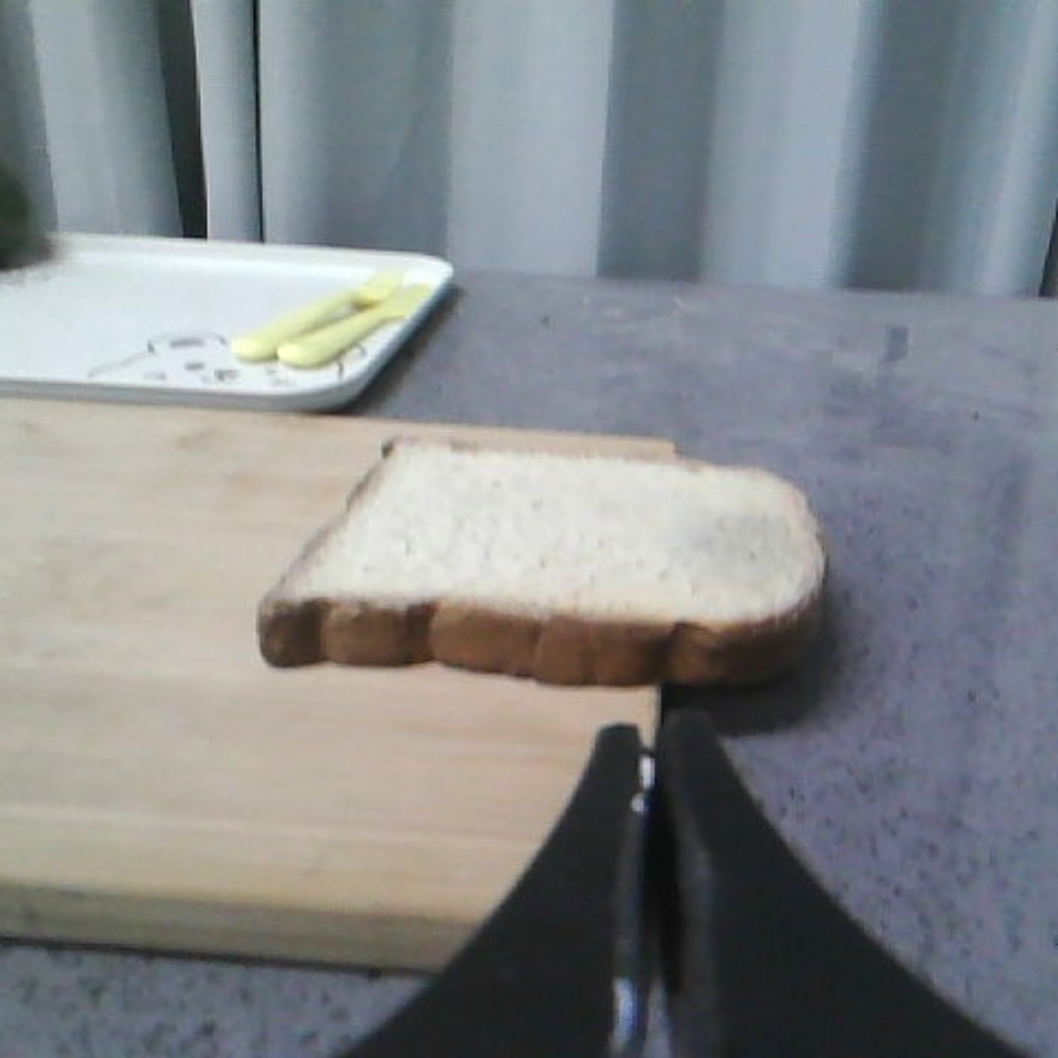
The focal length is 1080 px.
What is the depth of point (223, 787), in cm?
22.5
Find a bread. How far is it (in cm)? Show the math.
Position in the image: (618, 571)
Opposite edges: (305, 550), (822, 584)
Span in pixels = sqrt((822 - 305)^2 + (584 - 550)^2) = 518 px
Real span: about 13.5 cm
Depth = focal length * real span / span in pixels = 1080 * 13.5 / 518 = 28.1 cm
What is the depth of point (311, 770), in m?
0.231
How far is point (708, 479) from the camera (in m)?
0.338
